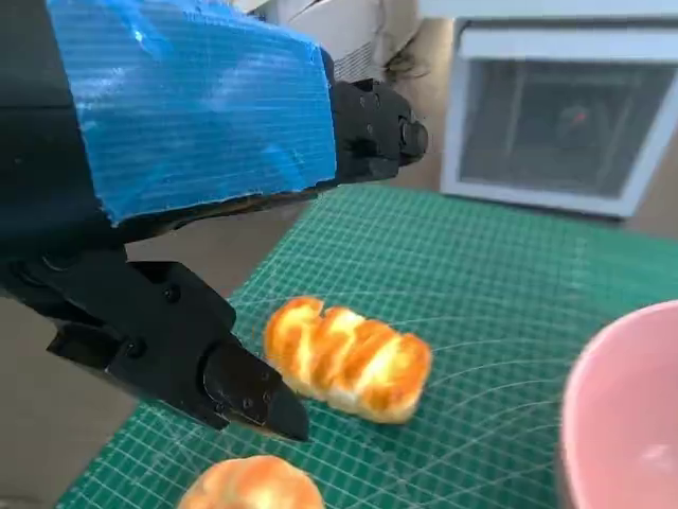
Estimate the distance between the camera and the braided bread loaf at (349, 360). [centimetres] A rough figure will do. 25 cm
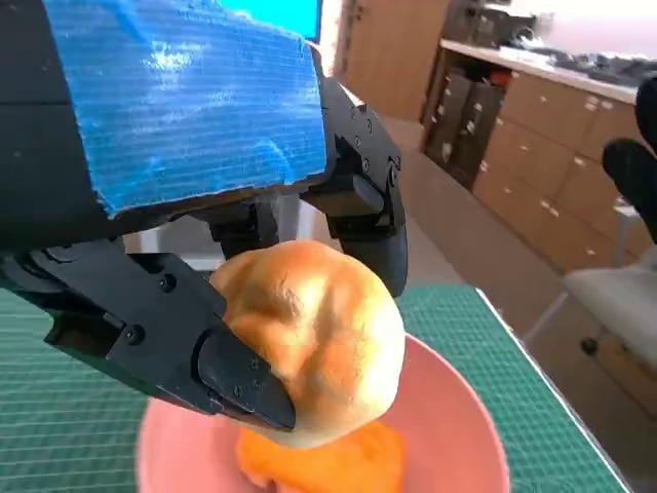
Estimate the distance between the camera and the bowl at (452, 412). [centimetres] A rough figure will do. 25 cm
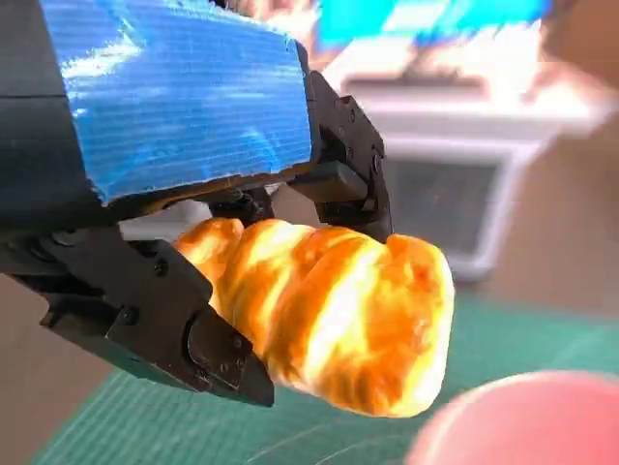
Estimate the distance between the camera and the spot at (158, 158). [centimetres] A rough figure will do. 6 cm
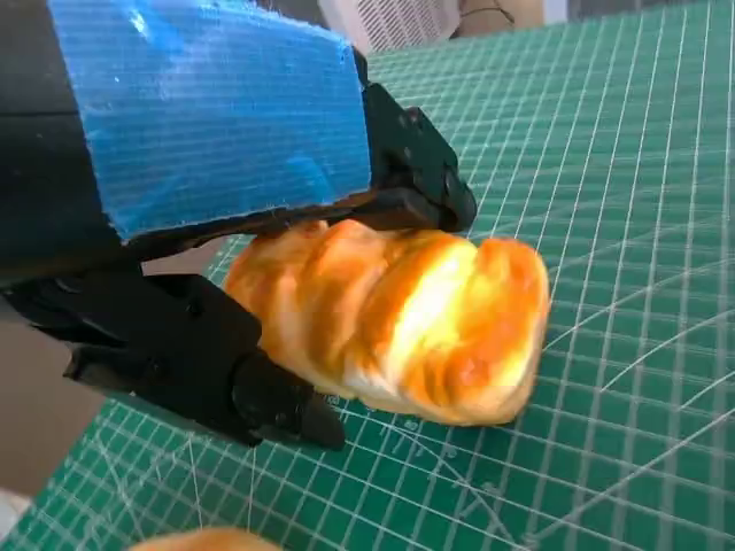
Estimate the distance between the camera and the spot at (227, 145). [centimetres] A rough figure will do. 6 cm
